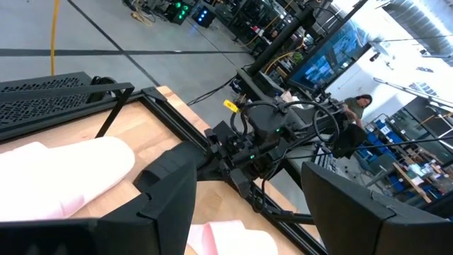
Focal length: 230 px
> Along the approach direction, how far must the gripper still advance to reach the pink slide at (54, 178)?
4.3 inches
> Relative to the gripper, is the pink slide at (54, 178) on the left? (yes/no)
yes
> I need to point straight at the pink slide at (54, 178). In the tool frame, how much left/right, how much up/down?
left 7.6 inches; down 2.9 inches
